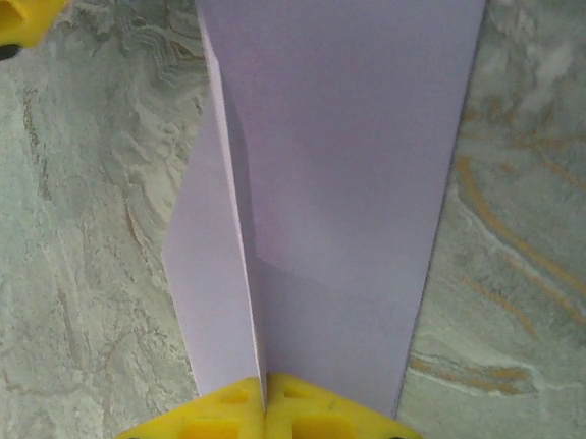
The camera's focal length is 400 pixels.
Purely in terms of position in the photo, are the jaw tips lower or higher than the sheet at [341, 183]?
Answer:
In the photo, the jaw tips appear lower than the sheet at [341, 183].
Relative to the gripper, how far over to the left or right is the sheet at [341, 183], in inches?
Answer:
Roughly 1 in to the right.
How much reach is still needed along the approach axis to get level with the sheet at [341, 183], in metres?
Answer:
Something like 0.04 m.
